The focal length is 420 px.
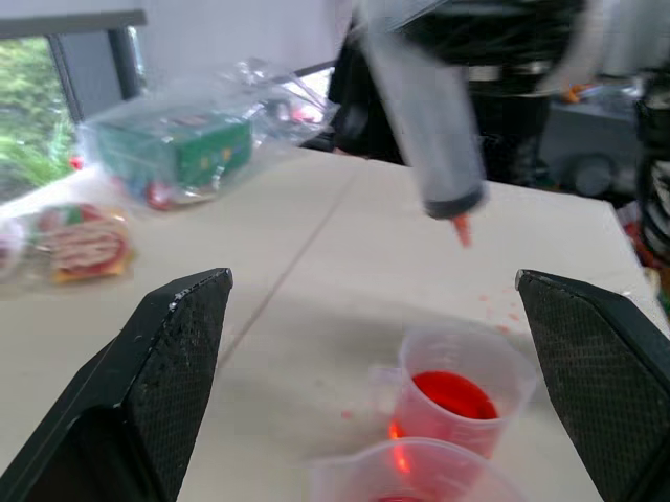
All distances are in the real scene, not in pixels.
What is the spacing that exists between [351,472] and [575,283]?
14.6 cm

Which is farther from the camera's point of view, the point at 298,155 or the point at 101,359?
the point at 298,155

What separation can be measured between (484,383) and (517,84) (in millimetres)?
180

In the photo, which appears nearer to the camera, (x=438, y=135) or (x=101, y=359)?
(x=101, y=359)

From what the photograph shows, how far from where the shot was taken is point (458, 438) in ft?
0.75

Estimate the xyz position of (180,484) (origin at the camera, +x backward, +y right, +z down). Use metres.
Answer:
(-0.069, -0.026, 0.039)

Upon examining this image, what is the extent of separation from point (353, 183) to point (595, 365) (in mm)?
561

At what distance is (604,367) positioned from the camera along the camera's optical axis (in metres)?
0.07

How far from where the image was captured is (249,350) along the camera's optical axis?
1.091 ft

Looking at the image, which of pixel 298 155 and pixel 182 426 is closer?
pixel 182 426

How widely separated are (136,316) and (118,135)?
1.594ft

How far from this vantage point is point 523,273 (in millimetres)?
98

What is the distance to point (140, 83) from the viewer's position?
792 millimetres

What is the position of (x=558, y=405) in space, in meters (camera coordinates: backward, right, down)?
(-0.083, 0.045, 0.031)

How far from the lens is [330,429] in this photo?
0.28 metres

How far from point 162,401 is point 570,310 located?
0.244 ft

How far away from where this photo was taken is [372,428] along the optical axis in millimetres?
286

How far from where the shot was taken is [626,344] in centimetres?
6.5

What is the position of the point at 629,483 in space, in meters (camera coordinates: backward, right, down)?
(-0.062, 0.045, 0.035)

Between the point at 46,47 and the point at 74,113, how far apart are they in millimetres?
119

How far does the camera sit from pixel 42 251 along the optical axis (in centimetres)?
36.6

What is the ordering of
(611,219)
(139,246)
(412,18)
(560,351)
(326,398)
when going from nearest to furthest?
1. (560,351)
2. (412,18)
3. (326,398)
4. (139,246)
5. (611,219)

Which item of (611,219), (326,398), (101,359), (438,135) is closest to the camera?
(101,359)
